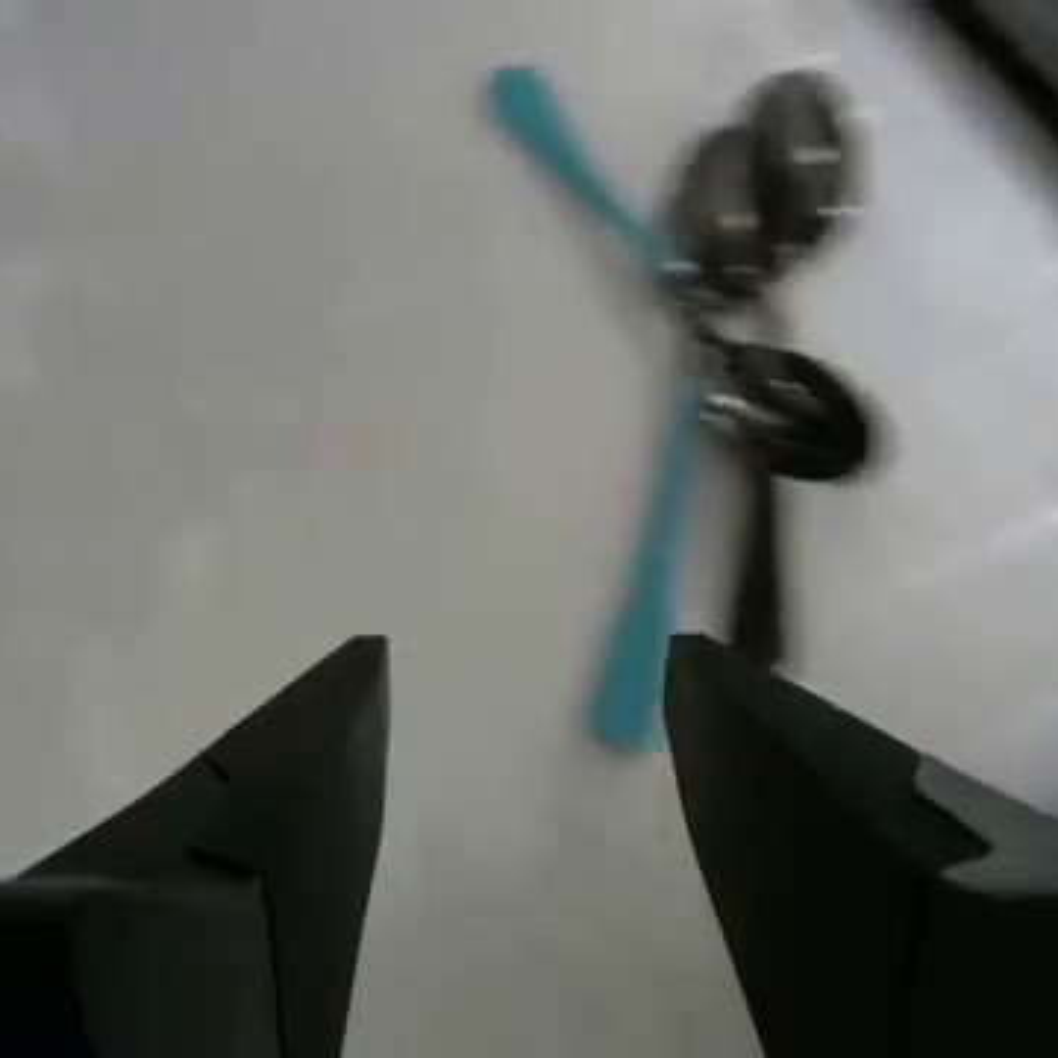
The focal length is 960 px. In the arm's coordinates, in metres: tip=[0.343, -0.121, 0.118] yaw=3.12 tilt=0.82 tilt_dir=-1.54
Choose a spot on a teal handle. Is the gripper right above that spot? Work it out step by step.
Teal handle: pixel (527, 104)
Where the gripper would land: (540, 841)
Error right in the image ~ 0.003 m
Error up in the image ~ 0.221 m
Image right, in the arm's axes = (cos(yaw), sin(yaw)) = (cos(3.12), sin(3.12)) = (-1.000, 0.022)
Image up, in the arm's axes = (-sin(yaw), cos(yaw)) = (-0.022, -1.000)
Move = error right * image right + error up * image up = 0.003 * (-1.000, 0.022) + 0.221 * (-0.022, -1.000) = (-0.008, -0.221) m
New position = tip + move = (0.343, -0.121) + (-0.008, -0.221) = (0.335, -0.342) m
Length of the move = sqrt((-0.008)**2 + (-0.221)**2) = 0.221 m
Lined up (within 0.02 m)? 0.221 >= 0.02, so no
